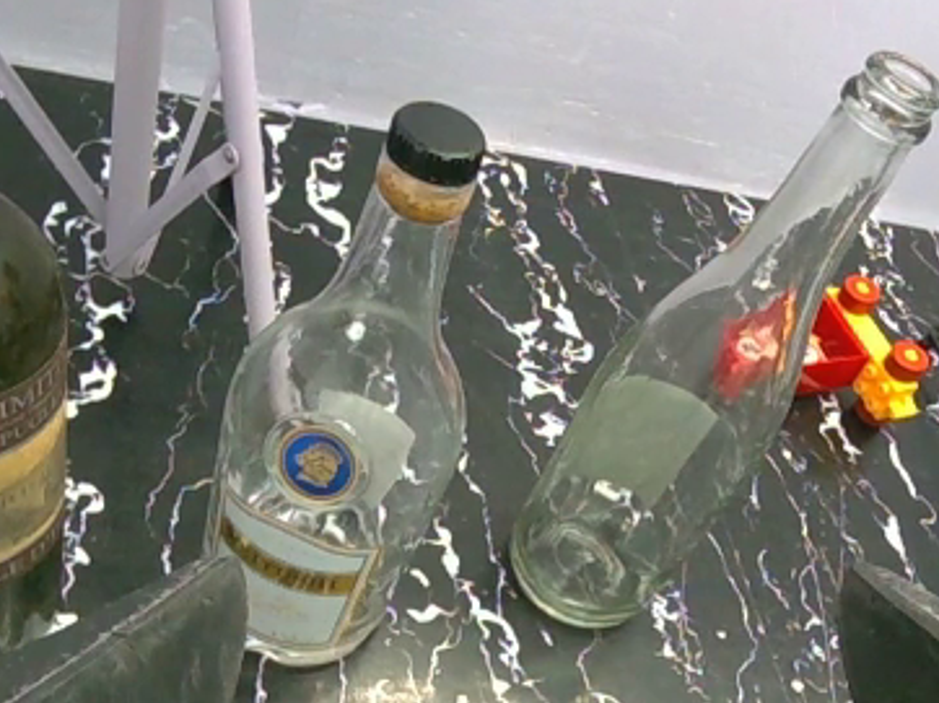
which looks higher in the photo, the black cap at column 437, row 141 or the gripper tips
The black cap at column 437, row 141.

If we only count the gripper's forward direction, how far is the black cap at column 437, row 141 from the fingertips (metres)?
0.174 metres.

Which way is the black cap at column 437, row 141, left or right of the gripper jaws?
Left.

